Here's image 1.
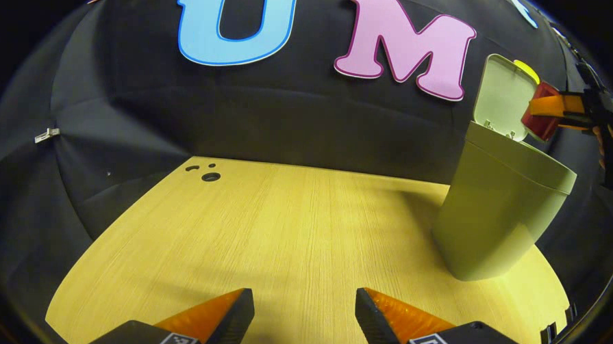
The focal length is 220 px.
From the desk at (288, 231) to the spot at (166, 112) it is 52 centimeters.
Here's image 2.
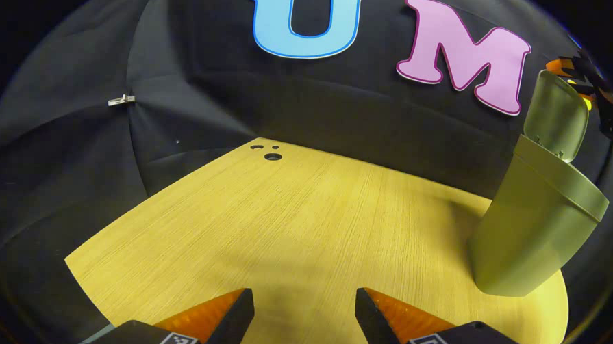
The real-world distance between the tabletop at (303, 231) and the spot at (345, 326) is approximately 21 centimeters.
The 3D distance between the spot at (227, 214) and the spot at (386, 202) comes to 37 centimeters.
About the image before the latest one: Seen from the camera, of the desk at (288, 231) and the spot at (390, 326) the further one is the desk at (288, 231).
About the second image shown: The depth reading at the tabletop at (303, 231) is 39 centimeters.
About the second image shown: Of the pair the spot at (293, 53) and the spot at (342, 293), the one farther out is the spot at (293, 53).
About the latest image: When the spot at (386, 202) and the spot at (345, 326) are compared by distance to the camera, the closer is the spot at (345, 326).
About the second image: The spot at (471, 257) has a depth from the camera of 33 centimeters.
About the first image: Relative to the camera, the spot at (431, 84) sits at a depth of 46 centimeters.
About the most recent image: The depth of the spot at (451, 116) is 47 centimeters.
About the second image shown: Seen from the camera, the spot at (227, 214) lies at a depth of 41 centimeters.
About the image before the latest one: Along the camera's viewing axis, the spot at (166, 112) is 53 centimeters out.
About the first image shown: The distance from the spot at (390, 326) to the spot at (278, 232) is 34 centimeters.
